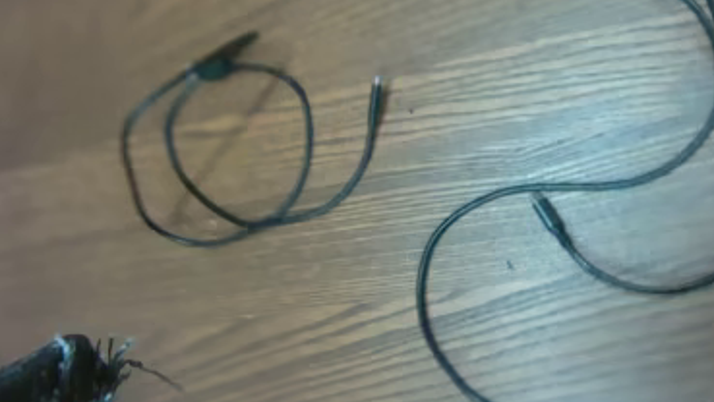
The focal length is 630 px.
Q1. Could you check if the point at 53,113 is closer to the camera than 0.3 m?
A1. No.

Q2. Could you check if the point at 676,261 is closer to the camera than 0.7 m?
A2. Yes.

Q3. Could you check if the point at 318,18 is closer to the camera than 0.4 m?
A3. No.

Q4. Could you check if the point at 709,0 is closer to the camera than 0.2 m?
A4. No.

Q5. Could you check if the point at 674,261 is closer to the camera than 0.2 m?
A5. No.

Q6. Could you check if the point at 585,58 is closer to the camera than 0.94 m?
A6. Yes.

